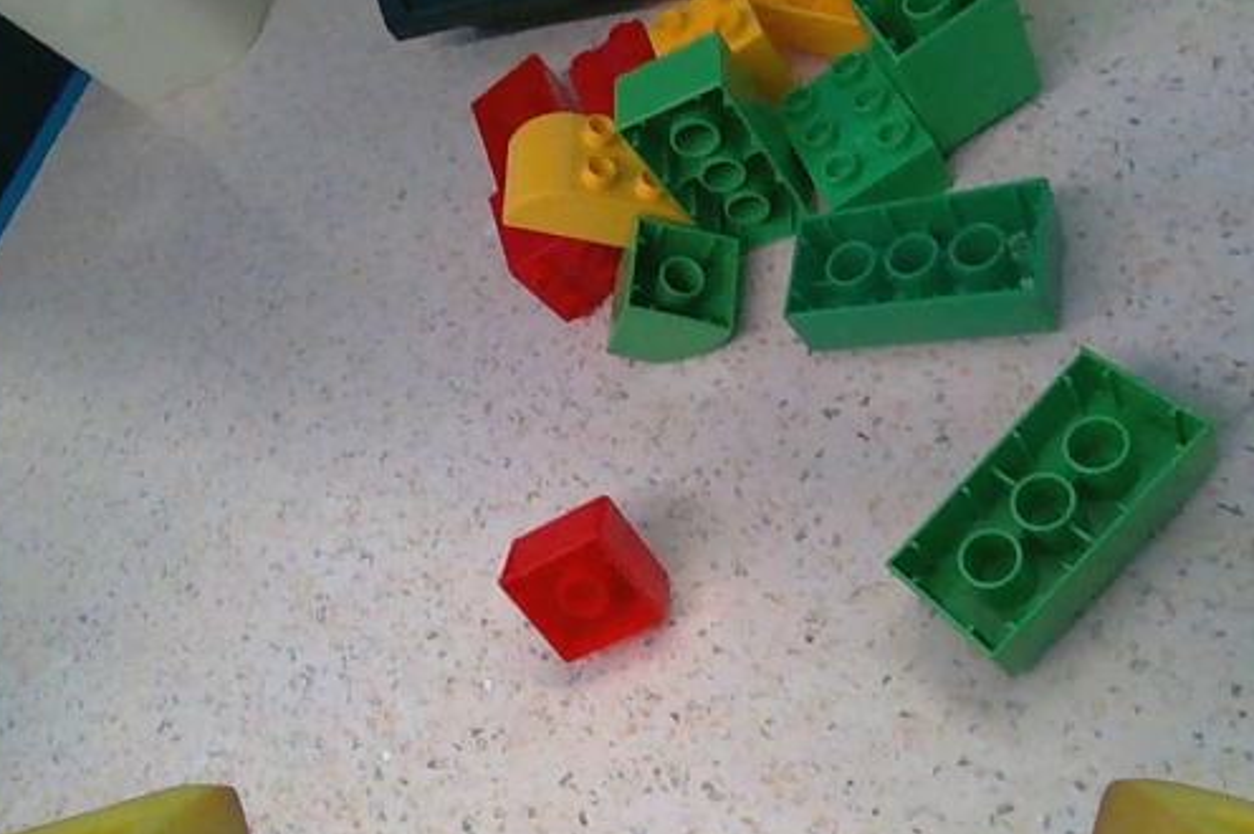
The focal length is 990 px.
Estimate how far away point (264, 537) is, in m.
0.372
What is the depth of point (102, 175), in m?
0.590
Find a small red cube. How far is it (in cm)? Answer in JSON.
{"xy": [585, 577], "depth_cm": 25.2}
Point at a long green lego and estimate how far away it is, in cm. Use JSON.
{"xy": [1055, 509], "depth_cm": 21.2}
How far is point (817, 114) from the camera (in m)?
0.282
